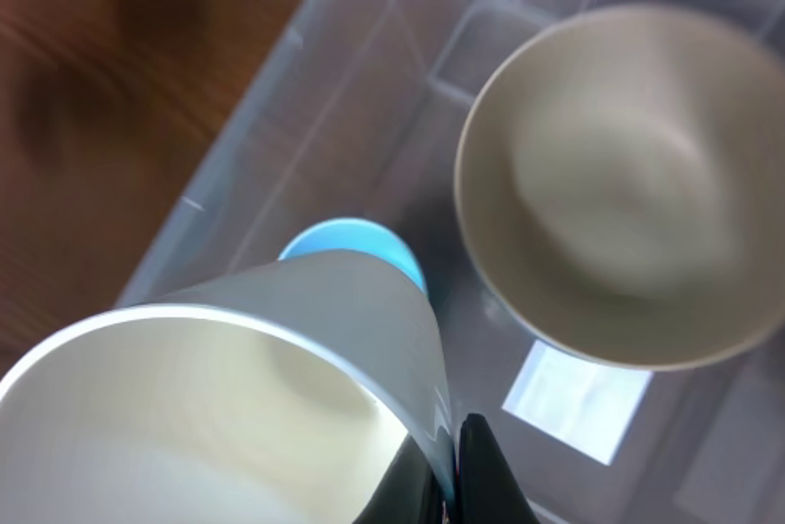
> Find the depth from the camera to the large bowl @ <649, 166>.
11.2 in.
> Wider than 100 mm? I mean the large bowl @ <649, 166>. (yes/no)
Yes.
